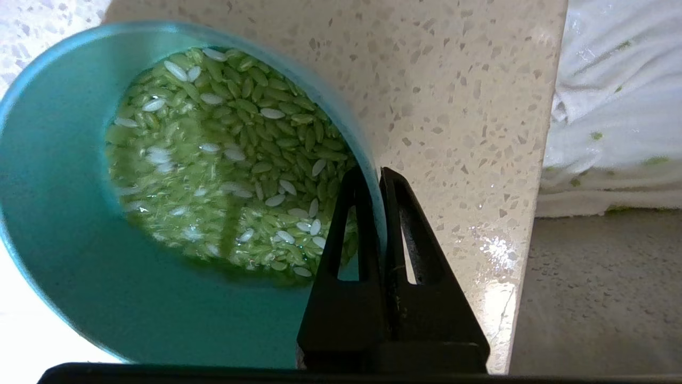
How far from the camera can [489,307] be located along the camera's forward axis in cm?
18.3

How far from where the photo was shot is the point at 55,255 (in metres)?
0.125

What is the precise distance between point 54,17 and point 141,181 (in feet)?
0.217

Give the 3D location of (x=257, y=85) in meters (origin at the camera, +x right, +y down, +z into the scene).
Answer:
(-0.032, -0.040, 0.128)

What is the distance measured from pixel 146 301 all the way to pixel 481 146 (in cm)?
15.6

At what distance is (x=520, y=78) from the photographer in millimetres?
136

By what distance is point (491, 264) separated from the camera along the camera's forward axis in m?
0.173

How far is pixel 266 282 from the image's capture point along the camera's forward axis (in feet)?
0.533

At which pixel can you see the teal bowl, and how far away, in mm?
(70, 224), 130 mm

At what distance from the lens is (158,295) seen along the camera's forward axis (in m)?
0.146

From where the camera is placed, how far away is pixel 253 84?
0.419ft

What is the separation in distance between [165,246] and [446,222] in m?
0.132

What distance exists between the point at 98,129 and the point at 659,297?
38.2 centimetres

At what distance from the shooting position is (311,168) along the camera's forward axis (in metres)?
0.141

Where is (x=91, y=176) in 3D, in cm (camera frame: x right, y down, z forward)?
(-10.0, -0.7, 13.6)
